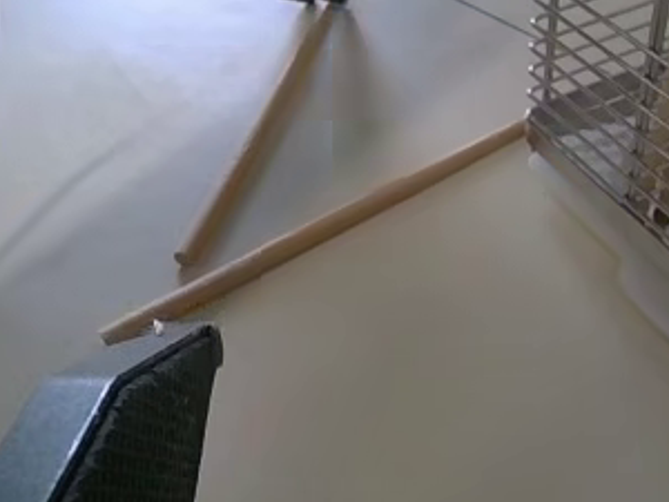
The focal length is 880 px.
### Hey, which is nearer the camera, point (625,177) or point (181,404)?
Point (181,404), by the look of it.

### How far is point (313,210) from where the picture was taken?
Maybe 364 millimetres.

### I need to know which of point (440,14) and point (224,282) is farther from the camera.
Point (440,14) is further away.

